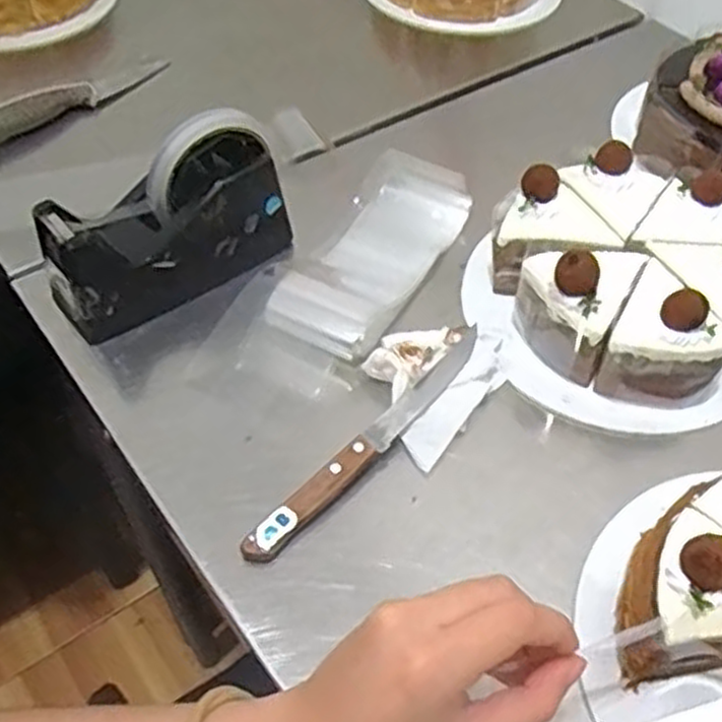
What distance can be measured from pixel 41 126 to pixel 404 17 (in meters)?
0.344

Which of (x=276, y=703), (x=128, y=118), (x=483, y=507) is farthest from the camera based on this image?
(x=128, y=118)

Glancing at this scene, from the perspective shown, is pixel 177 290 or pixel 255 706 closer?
pixel 255 706

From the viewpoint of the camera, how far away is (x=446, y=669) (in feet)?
0.917

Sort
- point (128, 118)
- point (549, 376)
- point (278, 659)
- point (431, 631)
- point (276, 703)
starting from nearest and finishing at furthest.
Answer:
point (431, 631), point (276, 703), point (278, 659), point (549, 376), point (128, 118)

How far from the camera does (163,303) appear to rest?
1.728 ft

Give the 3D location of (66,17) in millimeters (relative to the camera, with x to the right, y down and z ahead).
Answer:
(-266, -311, 738)

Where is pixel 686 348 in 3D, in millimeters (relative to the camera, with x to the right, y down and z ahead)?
(191, -7, 447)

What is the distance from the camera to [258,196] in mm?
527

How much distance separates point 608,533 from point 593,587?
3.4 centimetres

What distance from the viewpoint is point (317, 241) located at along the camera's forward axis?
558 millimetres

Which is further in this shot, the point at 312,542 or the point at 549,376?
the point at 549,376

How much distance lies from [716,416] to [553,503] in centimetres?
12.3

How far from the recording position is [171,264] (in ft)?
1.675

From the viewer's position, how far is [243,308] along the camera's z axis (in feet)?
1.654

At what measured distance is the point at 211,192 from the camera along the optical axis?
49.9 centimetres

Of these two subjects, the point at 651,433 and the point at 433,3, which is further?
the point at 433,3

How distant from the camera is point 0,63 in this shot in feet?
2.407

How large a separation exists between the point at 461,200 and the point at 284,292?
158mm

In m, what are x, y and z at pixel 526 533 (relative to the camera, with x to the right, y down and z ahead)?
(0.094, 0.098, 0.435)

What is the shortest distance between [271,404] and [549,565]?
0.190 metres

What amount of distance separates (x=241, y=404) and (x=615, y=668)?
260 mm

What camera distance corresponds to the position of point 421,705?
28.0 centimetres
